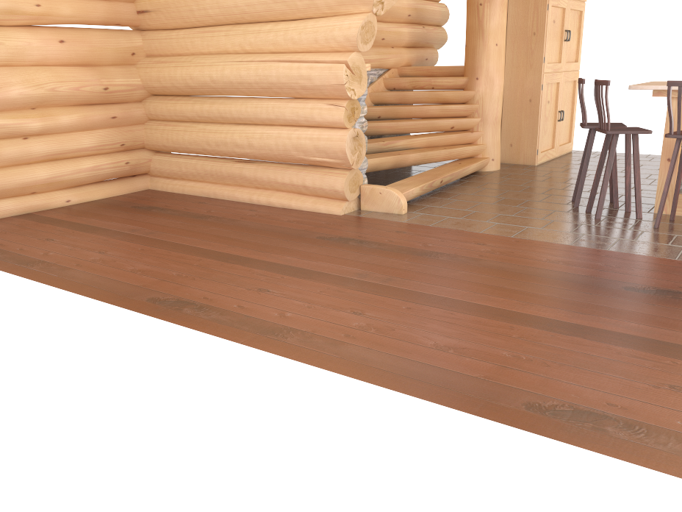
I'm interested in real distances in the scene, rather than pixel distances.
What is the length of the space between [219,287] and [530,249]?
2618mm

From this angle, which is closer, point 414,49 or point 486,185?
point 486,185

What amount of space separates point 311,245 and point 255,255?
1.79 ft

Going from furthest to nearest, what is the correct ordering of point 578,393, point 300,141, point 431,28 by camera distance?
point 431,28 > point 300,141 > point 578,393

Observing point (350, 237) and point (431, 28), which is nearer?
point (350, 237)

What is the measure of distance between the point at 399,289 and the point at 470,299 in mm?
509

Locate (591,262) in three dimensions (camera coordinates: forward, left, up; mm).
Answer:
(5089, -1947, -55)

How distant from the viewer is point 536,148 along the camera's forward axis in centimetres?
973

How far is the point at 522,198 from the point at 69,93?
5271 mm

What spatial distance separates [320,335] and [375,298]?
2.32ft

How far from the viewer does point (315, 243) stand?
5.77 meters

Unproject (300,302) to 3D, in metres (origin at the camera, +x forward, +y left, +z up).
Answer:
(4.36, 0.27, -0.31)

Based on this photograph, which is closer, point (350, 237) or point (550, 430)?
point (550, 430)

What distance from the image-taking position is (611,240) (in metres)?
5.72

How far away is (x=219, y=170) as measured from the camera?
776cm

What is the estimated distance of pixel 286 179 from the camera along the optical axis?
7.19 meters

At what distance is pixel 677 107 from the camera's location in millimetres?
5722

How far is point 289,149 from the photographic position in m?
7.03

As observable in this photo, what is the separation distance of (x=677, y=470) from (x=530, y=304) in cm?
180

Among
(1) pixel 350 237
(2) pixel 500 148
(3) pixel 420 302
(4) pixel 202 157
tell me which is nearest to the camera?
(3) pixel 420 302

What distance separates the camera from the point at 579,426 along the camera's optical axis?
111 inches

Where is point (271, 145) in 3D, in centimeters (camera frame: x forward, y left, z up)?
(716, 76, 121)

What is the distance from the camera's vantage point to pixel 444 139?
8832mm
